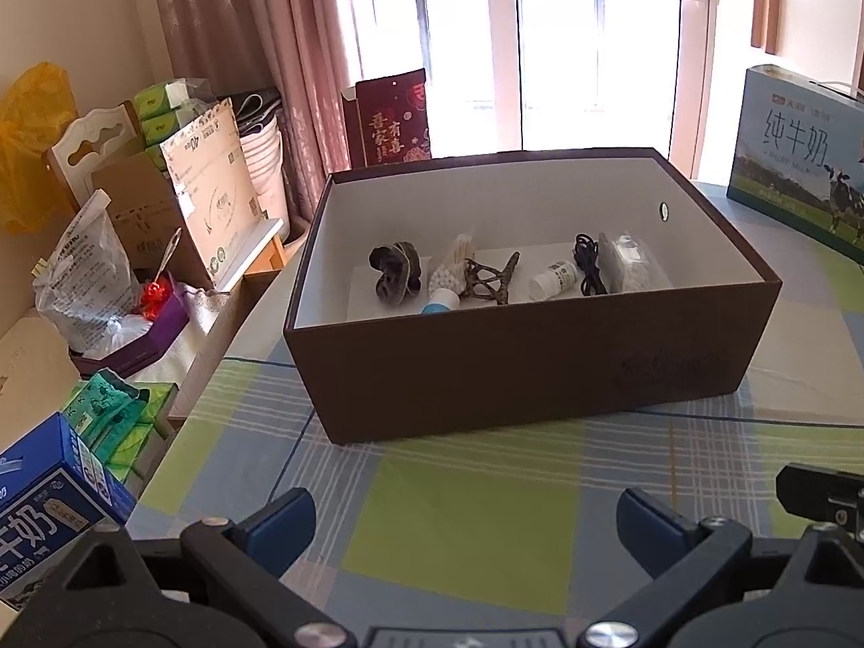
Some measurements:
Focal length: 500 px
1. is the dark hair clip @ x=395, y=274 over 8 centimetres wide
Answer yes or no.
No.
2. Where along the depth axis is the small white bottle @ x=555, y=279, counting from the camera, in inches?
18.5 inches.
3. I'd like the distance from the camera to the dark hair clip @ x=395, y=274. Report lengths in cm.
45.9 centimetres.
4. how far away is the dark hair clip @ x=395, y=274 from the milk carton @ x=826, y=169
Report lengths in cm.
56.5 centimetres.
